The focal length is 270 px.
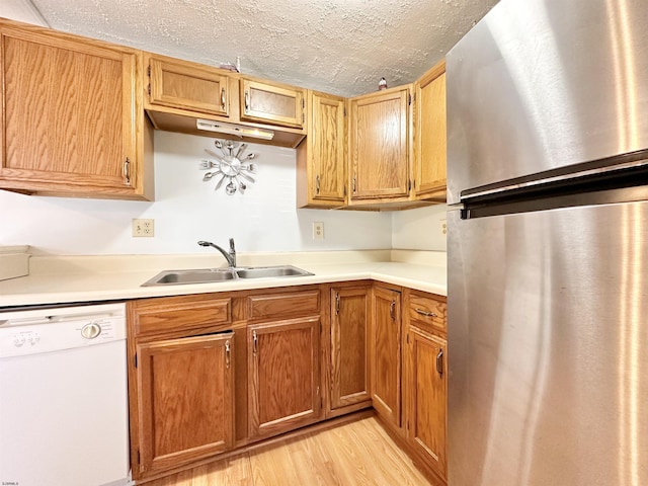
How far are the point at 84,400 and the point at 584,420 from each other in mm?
1548

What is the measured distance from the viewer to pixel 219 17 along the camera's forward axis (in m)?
1.37

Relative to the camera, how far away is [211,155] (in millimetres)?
1795

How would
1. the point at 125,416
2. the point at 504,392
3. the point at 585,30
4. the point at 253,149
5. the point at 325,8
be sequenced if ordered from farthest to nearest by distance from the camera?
the point at 253,149
the point at 325,8
the point at 125,416
the point at 504,392
the point at 585,30

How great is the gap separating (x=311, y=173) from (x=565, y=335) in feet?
4.87

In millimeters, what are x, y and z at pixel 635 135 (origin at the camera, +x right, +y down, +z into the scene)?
(499, -173, 434)

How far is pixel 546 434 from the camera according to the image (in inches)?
22.0

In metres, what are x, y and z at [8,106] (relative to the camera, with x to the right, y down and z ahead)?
(-1.37, -0.59, 1.17)

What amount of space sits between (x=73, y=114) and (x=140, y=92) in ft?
1.01

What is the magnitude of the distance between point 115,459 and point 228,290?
79 cm

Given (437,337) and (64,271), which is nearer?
(437,337)

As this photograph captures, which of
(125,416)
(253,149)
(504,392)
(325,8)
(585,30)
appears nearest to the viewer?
(585,30)

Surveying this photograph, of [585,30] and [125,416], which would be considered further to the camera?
[125,416]

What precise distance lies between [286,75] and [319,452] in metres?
2.28

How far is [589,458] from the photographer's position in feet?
1.61

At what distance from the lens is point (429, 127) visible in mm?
1511

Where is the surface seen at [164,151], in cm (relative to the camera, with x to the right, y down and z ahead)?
(-100, -57, 170)

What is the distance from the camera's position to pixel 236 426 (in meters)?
1.32

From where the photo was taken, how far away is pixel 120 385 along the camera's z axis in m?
1.11

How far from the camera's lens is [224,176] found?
5.99 ft

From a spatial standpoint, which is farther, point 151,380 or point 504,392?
point 151,380

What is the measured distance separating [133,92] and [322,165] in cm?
106

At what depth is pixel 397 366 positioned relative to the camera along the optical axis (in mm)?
1390
